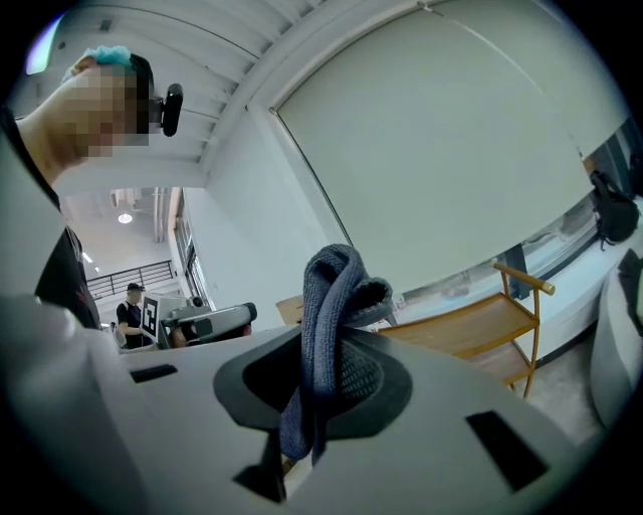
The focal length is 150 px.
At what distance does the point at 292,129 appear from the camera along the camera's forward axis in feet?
3.657

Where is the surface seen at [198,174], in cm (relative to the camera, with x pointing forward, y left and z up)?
(161.0, 171.7, 111.9)

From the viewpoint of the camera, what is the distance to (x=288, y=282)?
109.8 cm

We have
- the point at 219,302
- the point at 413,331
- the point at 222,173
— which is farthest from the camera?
the point at 219,302

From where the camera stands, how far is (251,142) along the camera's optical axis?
3.650 feet

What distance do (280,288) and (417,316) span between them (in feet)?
3.621

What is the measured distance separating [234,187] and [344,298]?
1.695 metres

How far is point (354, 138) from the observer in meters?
0.868

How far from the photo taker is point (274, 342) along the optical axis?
0.076 metres

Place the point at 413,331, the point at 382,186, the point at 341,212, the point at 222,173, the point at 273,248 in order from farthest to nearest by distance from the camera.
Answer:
the point at 222,173 > the point at 273,248 > the point at 341,212 > the point at 382,186 > the point at 413,331

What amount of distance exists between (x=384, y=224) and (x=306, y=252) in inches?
20.16

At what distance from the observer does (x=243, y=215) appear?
1.303 m

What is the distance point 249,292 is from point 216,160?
173.4 cm

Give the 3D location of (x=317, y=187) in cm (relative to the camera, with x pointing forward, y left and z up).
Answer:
(104.7, 2.5, 49.0)

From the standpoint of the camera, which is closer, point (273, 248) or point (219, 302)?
point (273, 248)

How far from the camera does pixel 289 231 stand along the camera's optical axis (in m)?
1.010

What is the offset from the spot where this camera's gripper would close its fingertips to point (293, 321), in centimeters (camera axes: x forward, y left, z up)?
(102.8, 21.2, -48.1)

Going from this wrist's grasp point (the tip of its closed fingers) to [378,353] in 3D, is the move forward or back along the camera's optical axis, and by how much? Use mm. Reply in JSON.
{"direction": "back", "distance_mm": 40}

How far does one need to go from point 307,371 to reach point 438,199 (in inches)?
37.60

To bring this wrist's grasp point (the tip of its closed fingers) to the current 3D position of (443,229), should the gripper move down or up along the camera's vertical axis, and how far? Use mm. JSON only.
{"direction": "up", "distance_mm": 188}

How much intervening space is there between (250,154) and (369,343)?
5.160 feet

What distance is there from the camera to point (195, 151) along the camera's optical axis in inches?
55.66

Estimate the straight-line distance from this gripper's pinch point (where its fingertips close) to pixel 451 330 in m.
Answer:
0.711

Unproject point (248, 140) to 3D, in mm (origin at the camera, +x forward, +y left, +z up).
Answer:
(1135, 683, 1075)

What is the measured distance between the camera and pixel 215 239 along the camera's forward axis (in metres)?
1.776

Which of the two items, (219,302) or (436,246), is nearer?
(436,246)

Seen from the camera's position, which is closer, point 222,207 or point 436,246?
point 436,246
